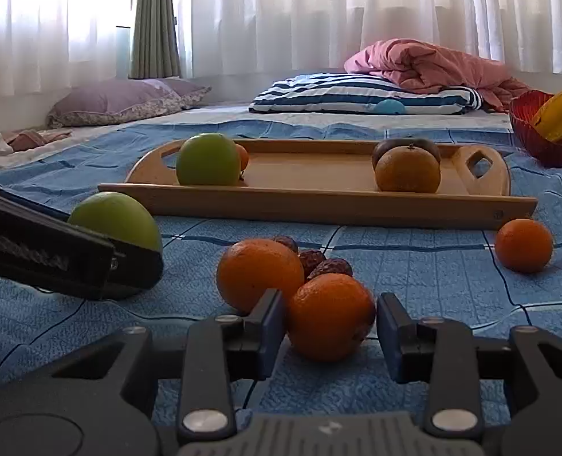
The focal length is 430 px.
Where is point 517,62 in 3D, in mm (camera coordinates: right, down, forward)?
(962, -678, 1472)

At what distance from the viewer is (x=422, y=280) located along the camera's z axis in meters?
0.23

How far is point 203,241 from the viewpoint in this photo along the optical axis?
301 millimetres

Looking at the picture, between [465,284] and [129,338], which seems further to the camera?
[465,284]

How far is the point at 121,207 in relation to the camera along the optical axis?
205mm

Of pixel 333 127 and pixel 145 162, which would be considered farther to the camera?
pixel 333 127

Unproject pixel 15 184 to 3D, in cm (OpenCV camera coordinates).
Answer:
(-36.5, -5.1, 50.1)

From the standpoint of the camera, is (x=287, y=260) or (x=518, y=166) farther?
(x=518, y=166)

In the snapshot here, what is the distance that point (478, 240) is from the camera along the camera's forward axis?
27.5 centimetres

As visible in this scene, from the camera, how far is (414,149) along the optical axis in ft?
1.07

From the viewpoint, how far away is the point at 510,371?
3.06 inches

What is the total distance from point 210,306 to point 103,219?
0.222ft

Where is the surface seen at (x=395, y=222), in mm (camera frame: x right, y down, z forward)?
(86, -4, 315)

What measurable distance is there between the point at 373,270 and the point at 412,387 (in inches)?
4.31

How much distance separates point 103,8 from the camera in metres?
1.55

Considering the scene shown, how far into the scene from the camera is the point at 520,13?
140.6 cm

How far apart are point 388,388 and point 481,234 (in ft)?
0.62

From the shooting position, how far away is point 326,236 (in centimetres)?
30.1

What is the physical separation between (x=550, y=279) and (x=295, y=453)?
8.15 inches

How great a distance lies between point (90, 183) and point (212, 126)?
1.196ft

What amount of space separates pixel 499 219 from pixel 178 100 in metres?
1.58

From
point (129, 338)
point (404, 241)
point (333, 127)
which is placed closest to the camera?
point (129, 338)

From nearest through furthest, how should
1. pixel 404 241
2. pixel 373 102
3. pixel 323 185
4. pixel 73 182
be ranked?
pixel 404 241 → pixel 323 185 → pixel 73 182 → pixel 373 102
